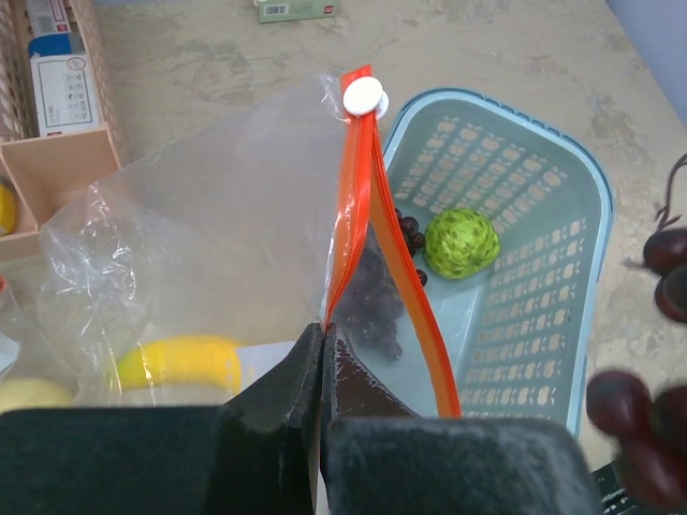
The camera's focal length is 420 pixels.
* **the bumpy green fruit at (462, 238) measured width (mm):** 74
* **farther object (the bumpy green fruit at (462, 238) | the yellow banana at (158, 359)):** bumpy green fruit
